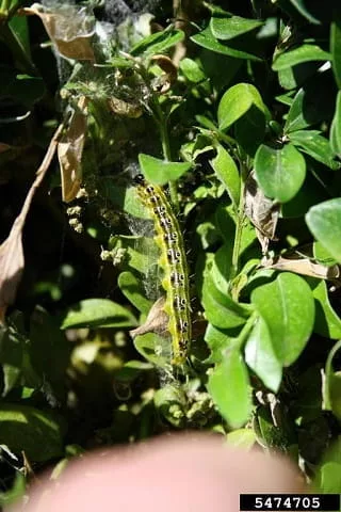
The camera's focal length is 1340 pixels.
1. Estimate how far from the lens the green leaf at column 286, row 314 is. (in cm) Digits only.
21.7
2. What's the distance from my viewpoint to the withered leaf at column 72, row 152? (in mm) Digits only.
245
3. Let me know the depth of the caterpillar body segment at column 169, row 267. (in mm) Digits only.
250
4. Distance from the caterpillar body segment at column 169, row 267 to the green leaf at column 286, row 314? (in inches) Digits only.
1.5
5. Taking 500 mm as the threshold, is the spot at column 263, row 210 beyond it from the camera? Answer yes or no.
no
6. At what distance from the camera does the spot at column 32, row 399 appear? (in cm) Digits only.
26.2
